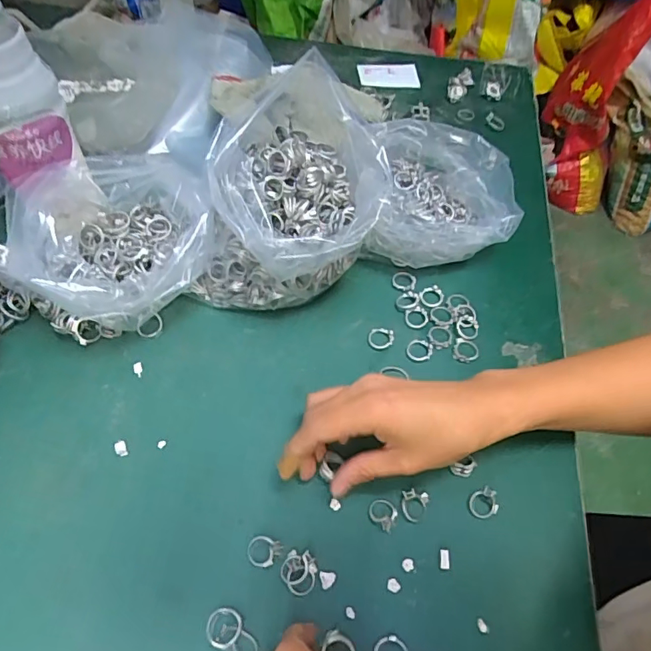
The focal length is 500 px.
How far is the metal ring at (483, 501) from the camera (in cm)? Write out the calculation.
Edge pixels: (484, 486), (484, 520)
True size ≈ 2.2 cm
Size in pixels = 520 - 486 = 34 px
Depth = focal length * true size / size in pixels = 500 * 2.2 / 34 = 32.4 cm
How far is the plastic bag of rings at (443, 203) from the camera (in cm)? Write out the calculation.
Edge pixels: (380, 213), (523, 213)
True size ≈ 12.8 cm
Size in pixels = 523 - 380 = 143 px
Depth = focal length * true size / size in pixels = 500 * 12.8 / 143 = 44.8 cm
